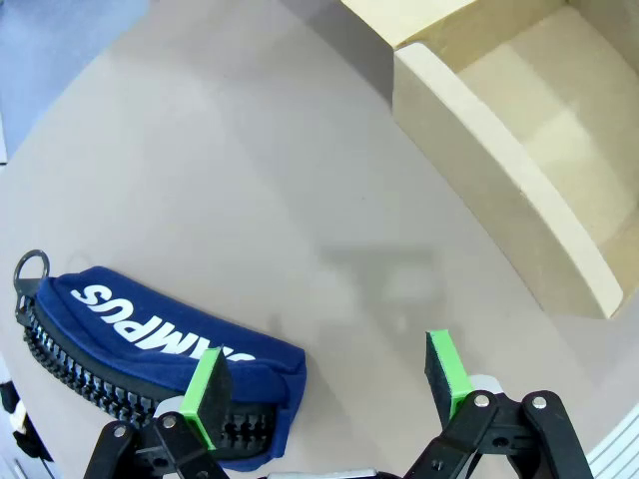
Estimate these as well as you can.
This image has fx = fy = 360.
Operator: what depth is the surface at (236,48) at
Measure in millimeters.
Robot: 284
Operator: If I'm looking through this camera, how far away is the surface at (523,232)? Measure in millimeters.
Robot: 184
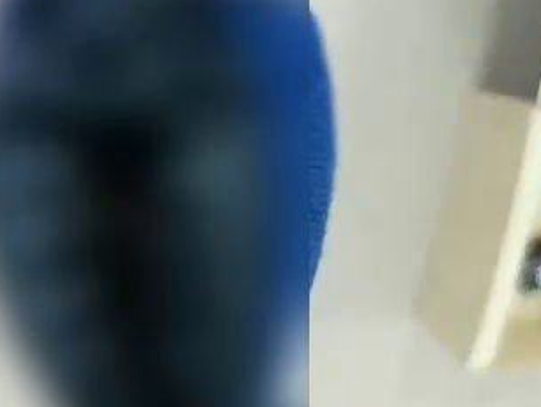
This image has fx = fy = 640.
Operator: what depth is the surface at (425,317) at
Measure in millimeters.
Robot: 475
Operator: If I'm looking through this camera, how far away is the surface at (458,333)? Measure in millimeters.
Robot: 427
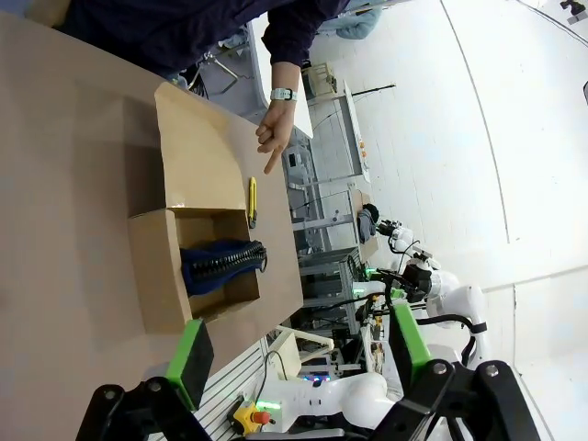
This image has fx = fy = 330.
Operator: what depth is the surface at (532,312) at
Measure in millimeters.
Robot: 3328
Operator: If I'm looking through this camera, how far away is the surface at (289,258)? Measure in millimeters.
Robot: 1071
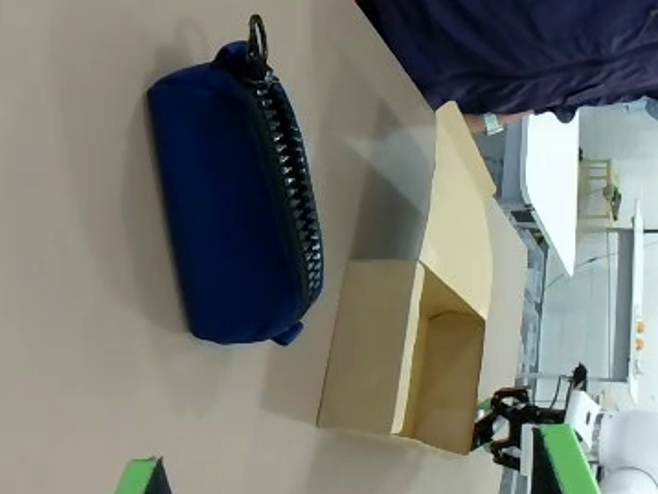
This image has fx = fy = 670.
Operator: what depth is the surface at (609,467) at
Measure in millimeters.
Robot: 906
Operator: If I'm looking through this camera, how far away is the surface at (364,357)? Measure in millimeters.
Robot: 665
